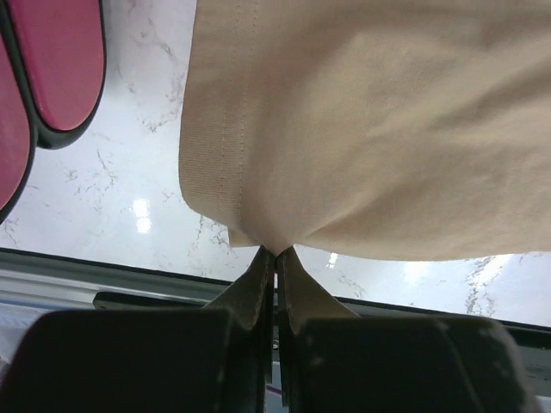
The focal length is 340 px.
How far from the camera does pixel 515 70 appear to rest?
0.15m

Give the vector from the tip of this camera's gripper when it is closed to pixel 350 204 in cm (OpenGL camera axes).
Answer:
(3.7, 2.0, -1.9)

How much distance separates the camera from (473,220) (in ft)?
0.60

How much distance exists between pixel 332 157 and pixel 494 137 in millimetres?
86

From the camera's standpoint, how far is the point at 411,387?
1.16 inches

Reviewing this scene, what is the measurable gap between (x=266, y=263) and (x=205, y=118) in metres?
0.07

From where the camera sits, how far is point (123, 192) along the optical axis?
23.6cm

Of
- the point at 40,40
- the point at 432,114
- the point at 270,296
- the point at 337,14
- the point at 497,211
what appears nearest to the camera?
the point at 270,296

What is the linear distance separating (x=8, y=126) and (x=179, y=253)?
186 millimetres

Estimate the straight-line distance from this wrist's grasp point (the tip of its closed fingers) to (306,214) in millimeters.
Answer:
24

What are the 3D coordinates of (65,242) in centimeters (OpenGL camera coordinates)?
(-18.3, -2.9, -28.3)

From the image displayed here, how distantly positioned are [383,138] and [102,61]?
137mm

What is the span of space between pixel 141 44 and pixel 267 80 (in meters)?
0.07

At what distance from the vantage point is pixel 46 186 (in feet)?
0.78

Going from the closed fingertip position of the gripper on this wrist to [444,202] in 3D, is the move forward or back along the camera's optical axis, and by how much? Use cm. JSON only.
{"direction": "forward", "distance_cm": 2.8}

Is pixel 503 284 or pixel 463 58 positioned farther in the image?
pixel 503 284

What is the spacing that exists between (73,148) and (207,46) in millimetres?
125

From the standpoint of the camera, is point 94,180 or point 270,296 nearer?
point 270,296

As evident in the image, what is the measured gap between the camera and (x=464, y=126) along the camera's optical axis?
0.540ft

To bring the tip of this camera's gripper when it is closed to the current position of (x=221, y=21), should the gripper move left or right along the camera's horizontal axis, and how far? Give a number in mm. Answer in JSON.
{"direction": "left", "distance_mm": 23}

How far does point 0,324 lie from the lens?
40.0 centimetres

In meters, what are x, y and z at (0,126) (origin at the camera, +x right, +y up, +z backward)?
(-0.087, 0.026, -0.104)

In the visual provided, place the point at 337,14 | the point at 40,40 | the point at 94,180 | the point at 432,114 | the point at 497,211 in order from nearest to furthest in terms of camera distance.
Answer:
the point at 40,40 < the point at 337,14 < the point at 432,114 < the point at 497,211 < the point at 94,180

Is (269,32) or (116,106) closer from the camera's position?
(269,32)

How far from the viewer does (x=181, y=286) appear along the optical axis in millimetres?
315

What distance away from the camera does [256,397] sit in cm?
6.6

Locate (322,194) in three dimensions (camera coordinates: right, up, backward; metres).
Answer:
(0.020, 0.007, -0.162)
